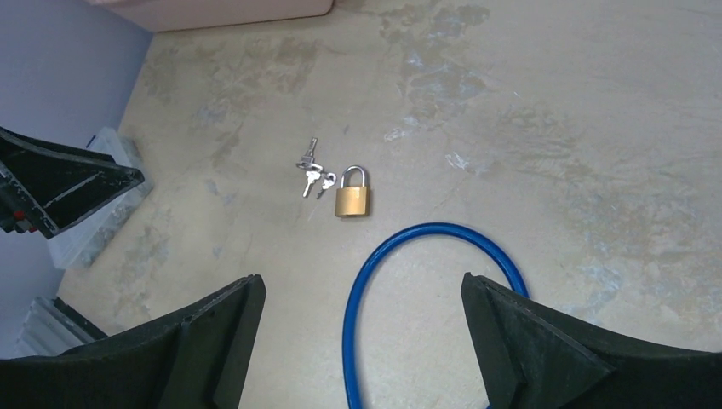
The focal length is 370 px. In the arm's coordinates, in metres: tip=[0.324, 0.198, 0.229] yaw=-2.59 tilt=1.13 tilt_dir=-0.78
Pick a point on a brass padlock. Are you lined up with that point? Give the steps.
Brass padlock: pixel (352, 196)
Where the gripper would land, going straight down: (471, 293)
Gap right in the picture ≈ -0.116 m
Gap up in the picture ≈ 0.103 m
Picture right, in the arm's axes = (cos(yaw), sin(yaw)) = (cos(-2.59), sin(-2.59)) = (-0.852, -0.524)
Picture up, in the arm's axes = (-sin(yaw), cos(yaw)) = (0.524, -0.852)
Move = gap right × picture right + gap up × picture up = -0.116 × (-0.852, -0.524) + 0.103 × (0.524, -0.852) = (0.153, -0.027) m
Target = tip + move = (0.324, 0.198) + (0.153, -0.027) = (0.477, 0.171) m
Length of the move = √(0.153² + (-0.027)²) = 0.155 m
Lined up (within 0.02 m)? 0.155 ≥ 0.02, so no
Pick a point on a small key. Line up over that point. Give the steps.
Small key: pixel (329, 178)
Where the gripper would land, going straight down: (471, 293)
Gap right in the picture ≈ -0.151 m
Gap up in the picture ≈ 0.133 m
Picture right, in the arm's axes = (cos(yaw), sin(yaw)) = (cos(-2.59), sin(-2.59)) = (-0.852, -0.524)
Picture up, in the arm's axes = (-sin(yaw), cos(yaw)) = (0.524, -0.852)
Move = gap right × picture right + gap up × picture up = -0.151 × (-0.852, -0.524) + 0.133 × (0.524, -0.852) = (0.198, -0.034) m
Target = tip + move = (0.324, 0.198) + (0.198, -0.034) = (0.522, 0.164) m
Length of the move = √(0.198² + (-0.034)²) = 0.201 m
Lined up already (within 0.02 m)? 0.201 ≥ 0.02, so no
